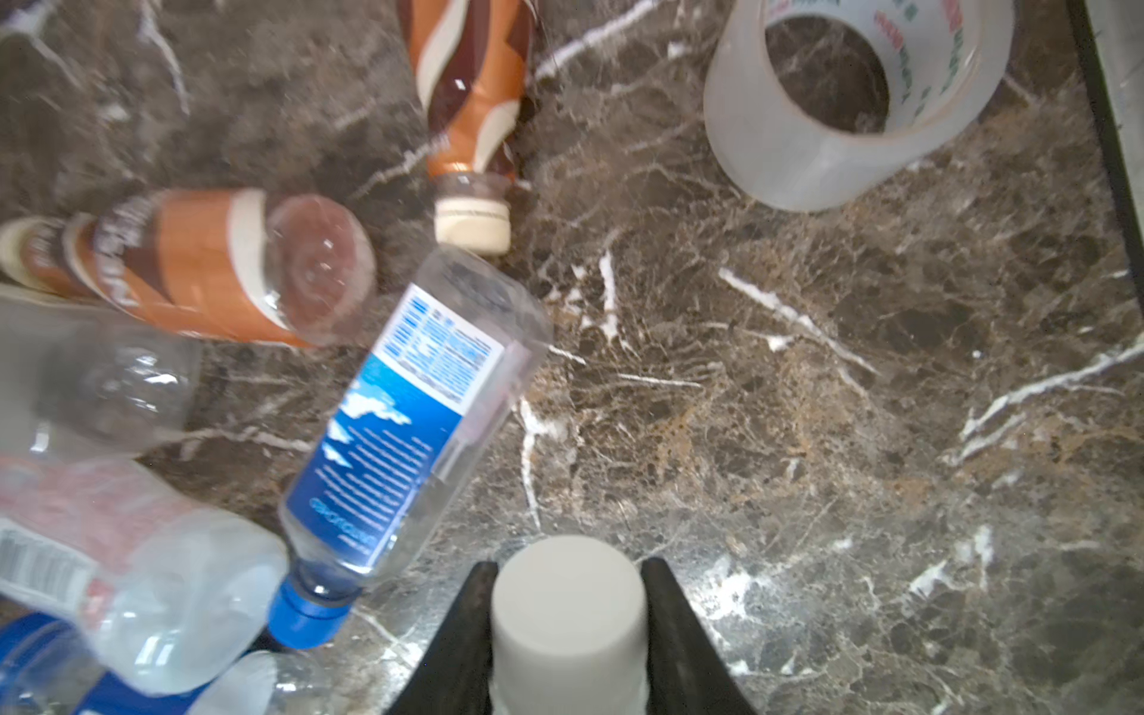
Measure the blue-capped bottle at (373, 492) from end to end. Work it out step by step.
True span ≈ 16.1 cm
Endpoints: (282, 642), (505, 276)
Span in pixels = sqrt((505 - 282)^2 + (642 - 276)^2) = 429 px
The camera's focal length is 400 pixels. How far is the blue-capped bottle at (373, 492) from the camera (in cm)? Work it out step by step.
Depth = focal length * true span / span in pixels = 400 * 16.1 / 429 = 15.0 cm
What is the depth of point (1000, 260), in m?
0.184
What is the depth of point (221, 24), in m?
0.204
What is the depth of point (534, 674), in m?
0.069
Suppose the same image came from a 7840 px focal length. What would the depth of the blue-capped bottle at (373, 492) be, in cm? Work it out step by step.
Depth = focal length * true span / span in pixels = 7840 * 16.1 / 429 = 294.2 cm
